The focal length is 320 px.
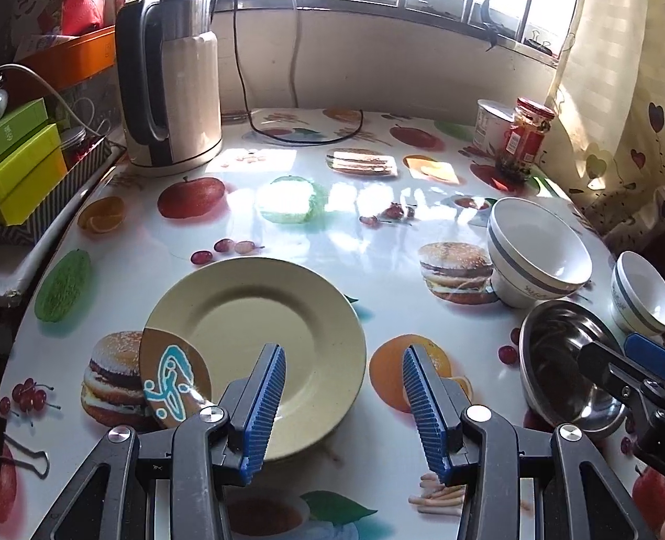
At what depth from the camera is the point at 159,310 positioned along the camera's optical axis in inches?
7.92

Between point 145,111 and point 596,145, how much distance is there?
744mm

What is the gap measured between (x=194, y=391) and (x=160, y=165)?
30.7 cm

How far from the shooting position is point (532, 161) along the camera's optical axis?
42.1 cm

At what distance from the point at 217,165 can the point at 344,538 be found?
42.0 centimetres

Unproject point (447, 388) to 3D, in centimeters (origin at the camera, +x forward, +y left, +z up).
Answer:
(9.0, -3.5, -3.6)

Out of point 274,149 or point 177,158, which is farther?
point 274,149

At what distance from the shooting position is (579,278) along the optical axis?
0.730 feet

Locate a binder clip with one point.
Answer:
(19, 448)

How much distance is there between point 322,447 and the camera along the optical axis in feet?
0.603

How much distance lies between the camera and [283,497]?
0.159m

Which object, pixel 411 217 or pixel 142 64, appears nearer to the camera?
pixel 142 64

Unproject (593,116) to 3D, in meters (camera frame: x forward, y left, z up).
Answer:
(0.426, -0.515, 0.308)

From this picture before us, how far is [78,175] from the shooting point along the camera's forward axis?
34.4 cm

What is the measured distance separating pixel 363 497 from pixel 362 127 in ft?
1.722

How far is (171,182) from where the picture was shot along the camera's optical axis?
360 millimetres

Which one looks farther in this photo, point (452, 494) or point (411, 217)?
point (411, 217)

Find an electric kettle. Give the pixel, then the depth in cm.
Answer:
(168, 87), 29.3 cm

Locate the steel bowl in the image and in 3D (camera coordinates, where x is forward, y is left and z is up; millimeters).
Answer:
(561,359), at (228, -205, -81)

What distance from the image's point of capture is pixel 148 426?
175 mm
